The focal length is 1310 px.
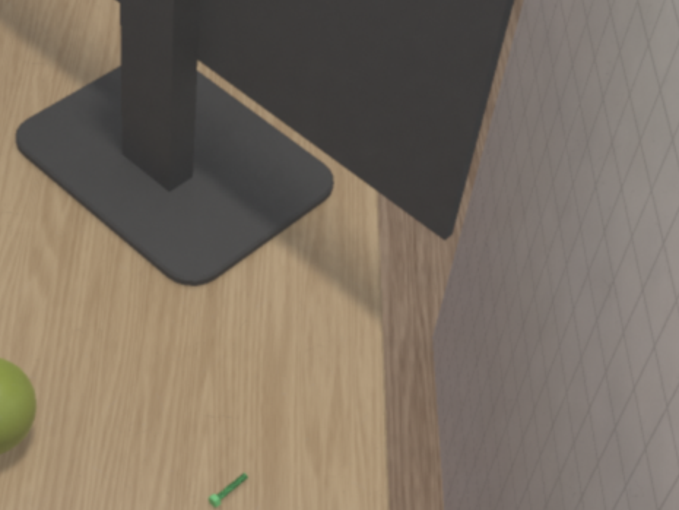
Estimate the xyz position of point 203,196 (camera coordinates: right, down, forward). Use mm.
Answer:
(-105, -45, 1012)

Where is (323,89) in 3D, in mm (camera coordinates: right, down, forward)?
(-10, -107, 854)

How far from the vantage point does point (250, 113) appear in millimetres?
1078

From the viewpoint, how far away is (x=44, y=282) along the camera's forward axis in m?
0.952

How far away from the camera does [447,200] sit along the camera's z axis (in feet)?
2.709

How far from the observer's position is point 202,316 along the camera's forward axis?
37.32 inches

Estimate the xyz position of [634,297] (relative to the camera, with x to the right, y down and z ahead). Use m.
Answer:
(0.206, 0.029, 0.931)

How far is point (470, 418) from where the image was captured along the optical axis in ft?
4.852

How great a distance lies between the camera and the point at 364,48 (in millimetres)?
804

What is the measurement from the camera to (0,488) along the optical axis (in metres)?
0.838

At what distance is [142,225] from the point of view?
3.231 ft

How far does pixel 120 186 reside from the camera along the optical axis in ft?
3.310
